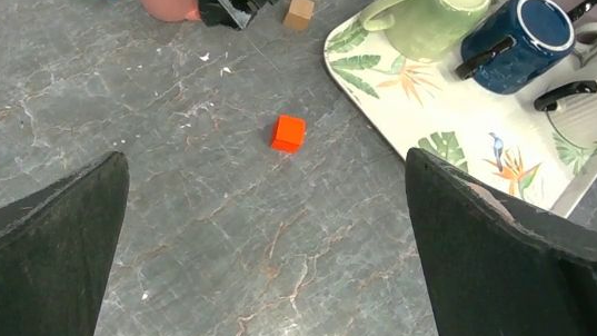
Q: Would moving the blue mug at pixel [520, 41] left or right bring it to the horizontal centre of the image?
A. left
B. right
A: A. left
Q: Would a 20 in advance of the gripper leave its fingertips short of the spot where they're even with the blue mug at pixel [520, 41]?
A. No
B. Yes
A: A. No
